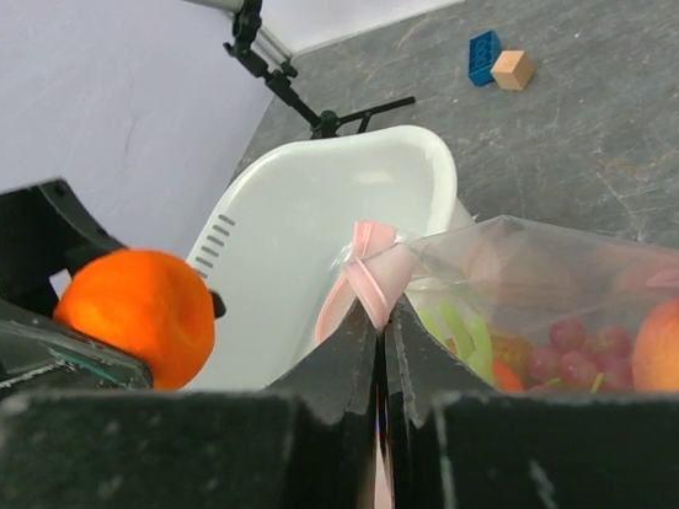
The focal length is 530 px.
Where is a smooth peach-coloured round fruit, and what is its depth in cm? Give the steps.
Pixel: (134, 303)
Endpoints: (86, 267), (209, 352)
Size in the image = √((209 − 86)² + (352 − 267)²) = 150 px
Physical size ≈ 6.5 cm
Distance from the camera = focal length × physical size / size in the image = 530 × 6.5 / 150 = 23.0 cm
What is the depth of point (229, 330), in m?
0.55
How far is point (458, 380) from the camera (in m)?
0.08
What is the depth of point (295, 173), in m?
0.53
